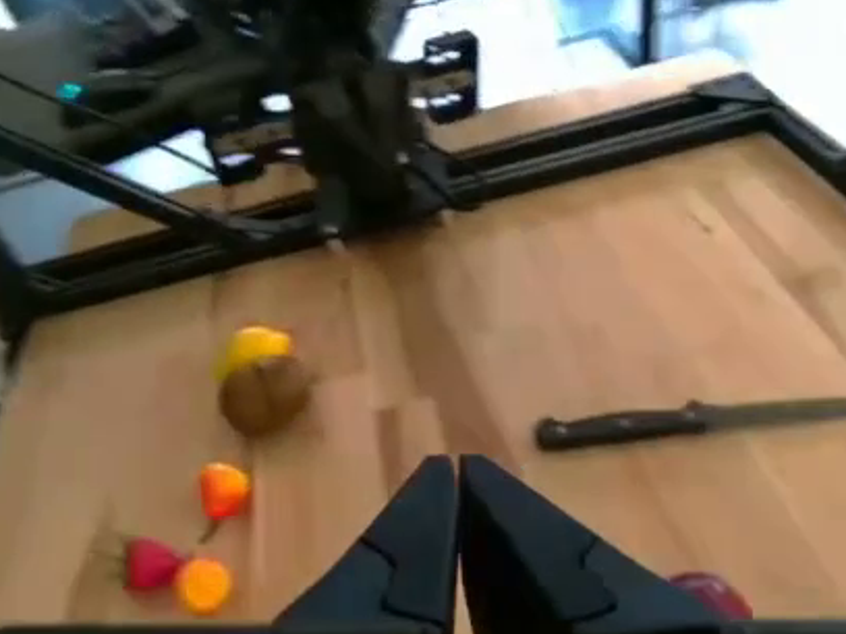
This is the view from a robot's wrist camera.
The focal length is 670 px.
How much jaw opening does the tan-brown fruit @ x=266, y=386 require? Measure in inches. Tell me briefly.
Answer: Side to side, the width of the tan-brown fruit @ x=266, y=386 is about 2.6 in.
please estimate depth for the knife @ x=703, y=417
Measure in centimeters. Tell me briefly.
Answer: In this image, the depth of the knife @ x=703, y=417 is roughly 41.7 cm.
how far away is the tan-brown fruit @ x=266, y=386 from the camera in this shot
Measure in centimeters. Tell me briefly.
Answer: Along the camera's viewing axis, the tan-brown fruit @ x=266, y=386 is 46.8 cm out.
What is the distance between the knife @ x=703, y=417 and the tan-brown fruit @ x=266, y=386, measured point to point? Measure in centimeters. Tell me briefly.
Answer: From the knife @ x=703, y=417 to the tan-brown fruit @ x=266, y=386 it is 28.8 cm.
